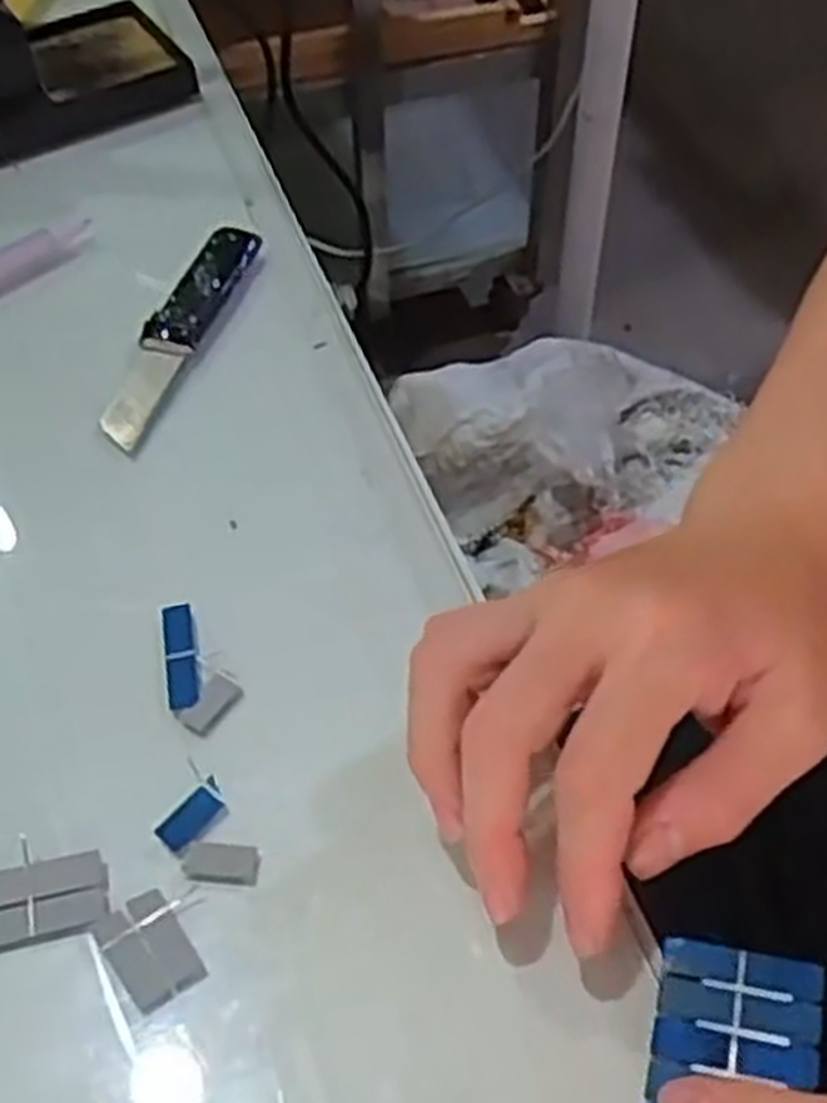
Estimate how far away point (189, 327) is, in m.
0.425
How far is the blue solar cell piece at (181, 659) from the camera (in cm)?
35.0
